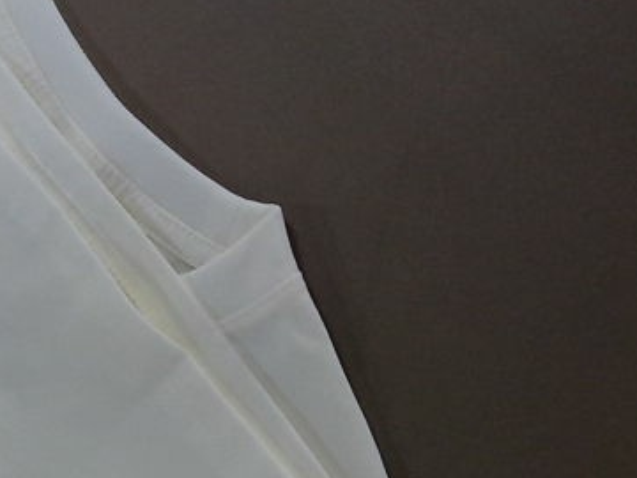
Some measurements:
Which is farther out, point (84,268) or point (575,215)?
Point (84,268)
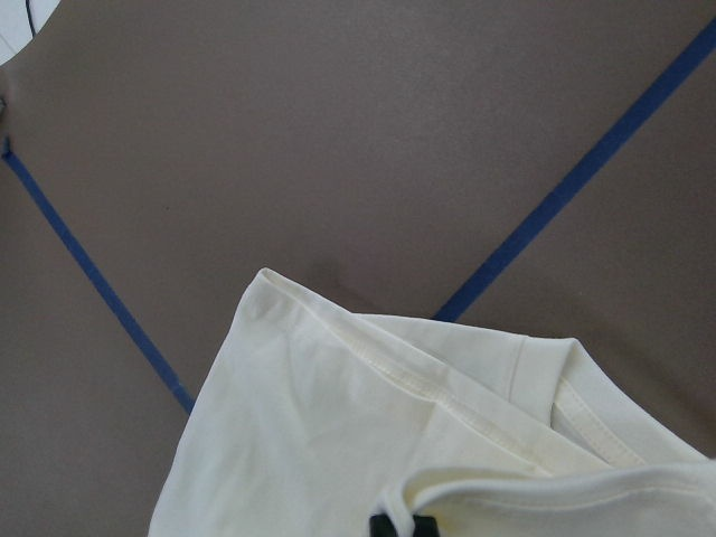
Which is farther out, point (38,412) or point (700,88)?
Point (38,412)
